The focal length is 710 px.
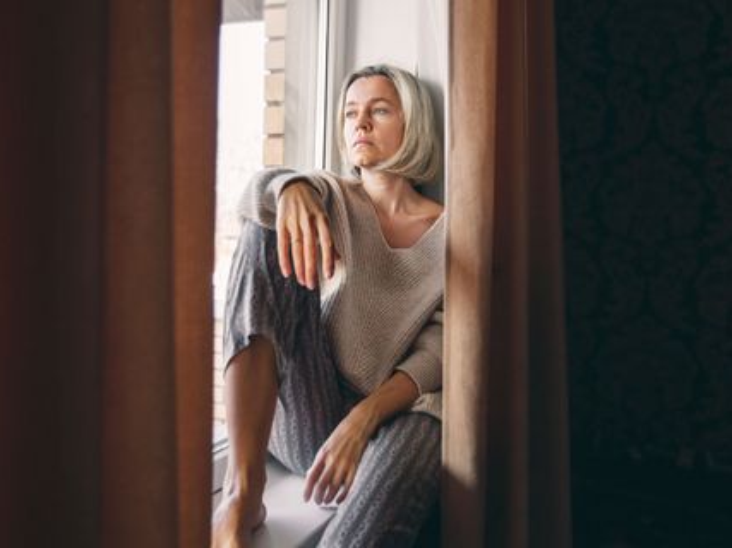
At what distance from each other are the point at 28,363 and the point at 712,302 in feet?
5.81

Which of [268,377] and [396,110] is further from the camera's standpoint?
[396,110]

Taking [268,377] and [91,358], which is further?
[268,377]

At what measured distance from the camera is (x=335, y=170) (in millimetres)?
1721

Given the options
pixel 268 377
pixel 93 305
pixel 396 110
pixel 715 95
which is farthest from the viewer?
pixel 715 95

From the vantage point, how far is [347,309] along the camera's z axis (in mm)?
1304

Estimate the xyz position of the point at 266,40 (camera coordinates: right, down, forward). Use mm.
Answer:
(-236, -556, 1686)

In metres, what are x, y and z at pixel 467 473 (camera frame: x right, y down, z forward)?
(0.16, 0.32, 1.12)

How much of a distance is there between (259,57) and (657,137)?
104cm

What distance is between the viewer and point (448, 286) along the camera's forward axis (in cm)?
115

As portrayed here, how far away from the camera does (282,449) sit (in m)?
1.36

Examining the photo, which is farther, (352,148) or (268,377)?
(352,148)

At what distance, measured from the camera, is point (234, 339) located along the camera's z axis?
1.16m

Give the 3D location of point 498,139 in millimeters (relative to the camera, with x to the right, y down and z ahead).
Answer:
(230, -234, 1221)

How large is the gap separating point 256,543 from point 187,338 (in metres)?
0.69

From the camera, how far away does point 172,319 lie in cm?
48

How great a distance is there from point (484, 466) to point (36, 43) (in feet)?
3.08

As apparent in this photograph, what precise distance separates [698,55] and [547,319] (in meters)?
0.90

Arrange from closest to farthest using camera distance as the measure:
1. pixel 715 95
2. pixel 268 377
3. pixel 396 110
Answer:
pixel 268 377
pixel 396 110
pixel 715 95

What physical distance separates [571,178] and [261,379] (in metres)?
1.13

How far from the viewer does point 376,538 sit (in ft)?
3.48

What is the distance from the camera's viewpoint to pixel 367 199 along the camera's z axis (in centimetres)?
141

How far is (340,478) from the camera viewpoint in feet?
3.72
